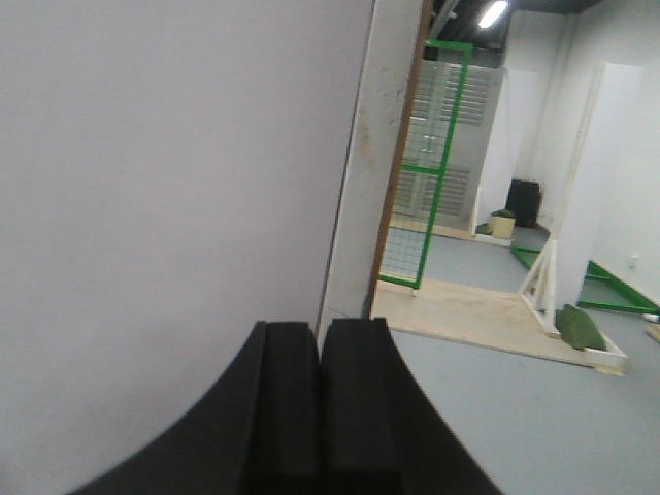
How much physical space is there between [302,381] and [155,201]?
0.391 metres

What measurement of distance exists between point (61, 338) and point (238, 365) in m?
0.471

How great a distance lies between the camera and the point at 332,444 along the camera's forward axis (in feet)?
0.261

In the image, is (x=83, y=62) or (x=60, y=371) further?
(x=60, y=371)

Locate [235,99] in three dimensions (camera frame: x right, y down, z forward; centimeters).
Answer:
(-6.5, -10.1, 40.5)

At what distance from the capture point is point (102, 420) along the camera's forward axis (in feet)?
1.763

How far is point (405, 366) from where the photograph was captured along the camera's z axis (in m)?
0.102

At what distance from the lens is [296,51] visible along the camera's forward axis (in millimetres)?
391

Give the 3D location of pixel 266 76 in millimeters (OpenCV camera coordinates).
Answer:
(-40, -116, 397)

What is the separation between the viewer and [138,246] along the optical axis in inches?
18.60

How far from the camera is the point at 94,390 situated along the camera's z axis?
52.3cm

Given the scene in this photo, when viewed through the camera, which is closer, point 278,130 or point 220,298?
point 278,130

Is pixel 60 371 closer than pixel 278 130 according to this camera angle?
No

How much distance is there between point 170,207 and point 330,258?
15.0 centimetres

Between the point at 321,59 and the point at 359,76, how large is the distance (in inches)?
1.26

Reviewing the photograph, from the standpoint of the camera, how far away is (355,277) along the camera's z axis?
0.439 meters

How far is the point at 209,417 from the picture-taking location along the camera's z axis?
3.27 inches
